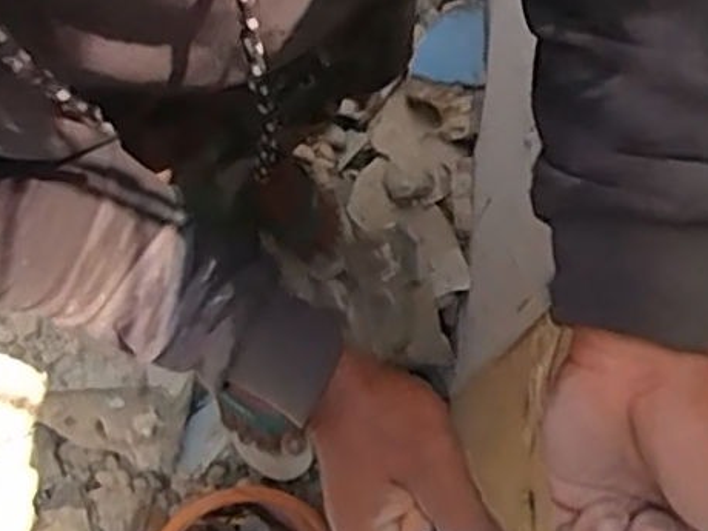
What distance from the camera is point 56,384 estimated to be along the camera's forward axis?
123.4 centimetres

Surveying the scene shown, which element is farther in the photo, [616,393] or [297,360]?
[297,360]

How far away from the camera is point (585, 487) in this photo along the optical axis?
387mm

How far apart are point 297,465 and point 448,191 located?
19.14 inches

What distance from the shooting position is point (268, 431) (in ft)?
4.35

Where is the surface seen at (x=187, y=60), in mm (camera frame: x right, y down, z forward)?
(-73, -89, 398)

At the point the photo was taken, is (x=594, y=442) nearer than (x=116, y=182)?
Yes

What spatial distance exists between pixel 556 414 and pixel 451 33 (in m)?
1.21

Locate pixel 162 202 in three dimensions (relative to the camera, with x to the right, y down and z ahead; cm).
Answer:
(-9.8, -3.2, 46.7)

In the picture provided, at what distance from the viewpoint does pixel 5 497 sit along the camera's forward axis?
1.31 m

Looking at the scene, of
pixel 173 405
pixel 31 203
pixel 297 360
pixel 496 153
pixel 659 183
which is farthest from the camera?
pixel 496 153

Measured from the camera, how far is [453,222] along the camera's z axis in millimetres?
1448

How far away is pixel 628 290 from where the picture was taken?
357mm

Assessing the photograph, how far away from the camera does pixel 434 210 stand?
1.45 m

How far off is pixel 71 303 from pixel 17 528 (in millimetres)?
974

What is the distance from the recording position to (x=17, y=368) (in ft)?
4.04

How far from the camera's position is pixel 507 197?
4.715 ft

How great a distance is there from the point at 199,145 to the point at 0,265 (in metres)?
0.29

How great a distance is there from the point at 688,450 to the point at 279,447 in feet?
3.43

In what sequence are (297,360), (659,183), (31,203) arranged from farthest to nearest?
(297,360), (31,203), (659,183)

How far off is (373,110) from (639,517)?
115.2 centimetres

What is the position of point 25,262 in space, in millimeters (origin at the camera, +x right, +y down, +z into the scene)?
(-158, -1, 434)

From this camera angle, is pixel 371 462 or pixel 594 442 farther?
pixel 371 462
